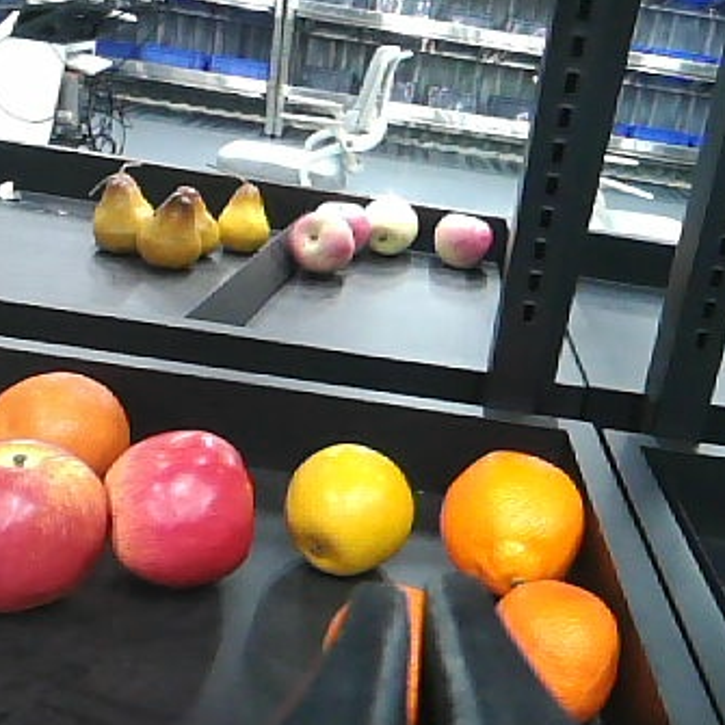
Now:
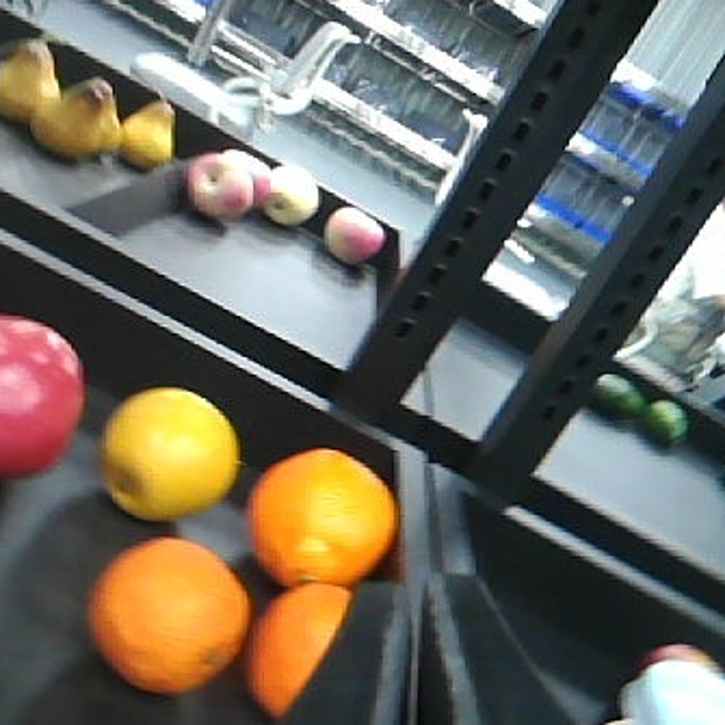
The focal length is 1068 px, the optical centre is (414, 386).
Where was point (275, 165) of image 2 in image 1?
[367, 202]
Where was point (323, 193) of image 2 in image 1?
[420, 210]
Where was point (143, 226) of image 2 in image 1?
[264, 304]
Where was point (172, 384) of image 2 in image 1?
[330, 442]
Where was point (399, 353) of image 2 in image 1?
[535, 336]
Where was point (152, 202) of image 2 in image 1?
[265, 279]
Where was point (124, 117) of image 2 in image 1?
[217, 212]
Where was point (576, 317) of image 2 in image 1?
[693, 236]
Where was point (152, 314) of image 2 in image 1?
[293, 383]
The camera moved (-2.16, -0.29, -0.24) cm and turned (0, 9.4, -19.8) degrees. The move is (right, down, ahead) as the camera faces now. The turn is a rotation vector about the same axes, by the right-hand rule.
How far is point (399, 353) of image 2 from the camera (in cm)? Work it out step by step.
Same point in image 1: (535, 336)
Lens distortion: small
With the camera's turn undone = (535, 336) rotated by (0, -9.4, 19.8) degrees = (372, 350)
Shift in x = 372 - 399 = -27 px
Pixels from centre = 372 - 414 = -42 px
Depth = (focal length * move right - pixels from centre * move ahead) / shift = (1068 * (-2.16) - (-42) * (-0.24)) / (-27) = (-2306.88 - 10.08) / (-27) = -2316.96 / (-27) = 85.8 cm
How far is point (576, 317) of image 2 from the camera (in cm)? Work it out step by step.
Same point in image 1: (693, 236)
Lens distortion: small
With the camera's turn undone = (693, 236) rotated by (0, -9.4, 19.8) degrees = (548, 311)
Shift in x = 548 - 576 = -28 px
Pixels from centre = 548 - 414 = 134 px
Depth = (focal length * move right - pixels from centre * move ahead) / shift = (1068 * (-2.16) - 134 * (-0.24)) / (-28) = (-2306.88 - (-32.16)) / (-28) = -2274.72 / (-28) = 81.2 cm
